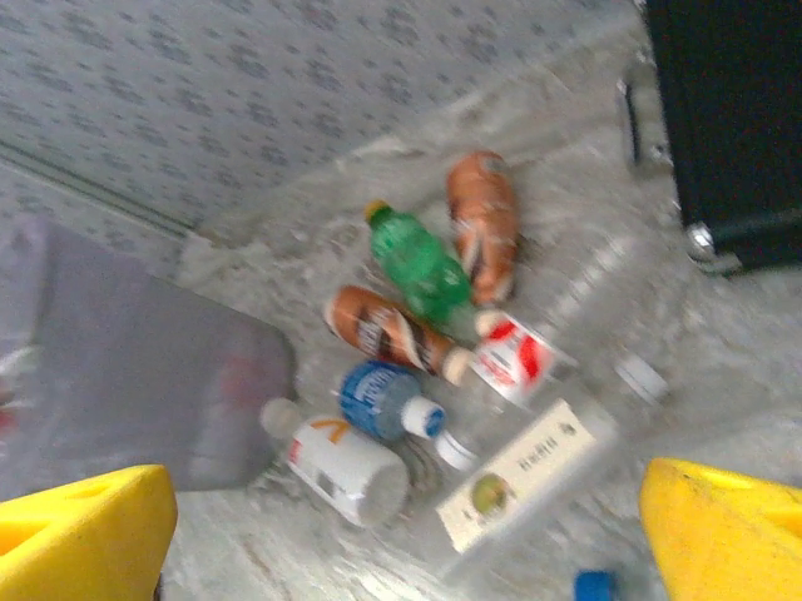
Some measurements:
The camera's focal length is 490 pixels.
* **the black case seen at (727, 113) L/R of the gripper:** right
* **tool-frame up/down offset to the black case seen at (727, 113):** up by 49mm
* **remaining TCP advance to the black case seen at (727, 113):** 257mm
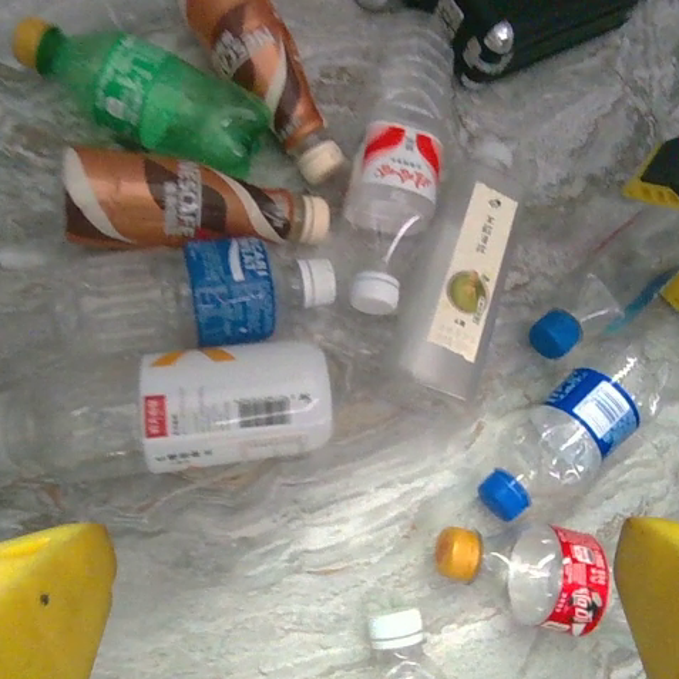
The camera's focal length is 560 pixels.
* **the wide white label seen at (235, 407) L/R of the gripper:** left
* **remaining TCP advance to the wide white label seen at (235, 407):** 179mm
